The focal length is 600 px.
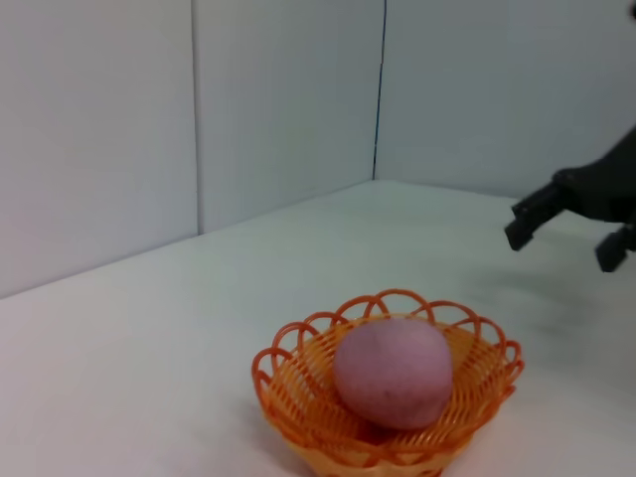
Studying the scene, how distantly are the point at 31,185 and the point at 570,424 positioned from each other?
0.399m

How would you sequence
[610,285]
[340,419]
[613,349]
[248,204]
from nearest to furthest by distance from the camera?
[340,419] < [613,349] < [610,285] < [248,204]

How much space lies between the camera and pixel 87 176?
493 mm

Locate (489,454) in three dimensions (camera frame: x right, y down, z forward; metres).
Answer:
(0.092, 0.111, 0.317)

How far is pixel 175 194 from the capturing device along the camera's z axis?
57.4 cm

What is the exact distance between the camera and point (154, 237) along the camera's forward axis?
56.8 cm

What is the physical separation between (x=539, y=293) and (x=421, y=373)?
0.252 meters

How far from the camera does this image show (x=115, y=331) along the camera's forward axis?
42.8cm

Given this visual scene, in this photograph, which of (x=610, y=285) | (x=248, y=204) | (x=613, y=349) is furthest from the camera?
(x=248, y=204)

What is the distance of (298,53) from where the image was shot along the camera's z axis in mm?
675

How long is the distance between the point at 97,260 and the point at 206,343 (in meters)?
0.165

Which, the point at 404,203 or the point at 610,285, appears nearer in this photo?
the point at 610,285

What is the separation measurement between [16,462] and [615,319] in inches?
16.40

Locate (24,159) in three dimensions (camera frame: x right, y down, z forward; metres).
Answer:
(-0.210, -0.060, 0.446)

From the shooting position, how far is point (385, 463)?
26.1 cm

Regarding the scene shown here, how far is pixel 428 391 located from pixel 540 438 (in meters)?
0.080

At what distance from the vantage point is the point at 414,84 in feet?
2.730

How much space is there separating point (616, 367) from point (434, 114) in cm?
50.0

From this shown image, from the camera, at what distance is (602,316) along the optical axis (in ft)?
1.547

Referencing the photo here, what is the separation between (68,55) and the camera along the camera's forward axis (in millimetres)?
454

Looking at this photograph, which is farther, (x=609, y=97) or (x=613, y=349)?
(x=609, y=97)

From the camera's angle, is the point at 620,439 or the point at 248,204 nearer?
the point at 620,439

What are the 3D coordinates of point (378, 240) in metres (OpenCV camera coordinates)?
(0.069, 0.000, 0.624)
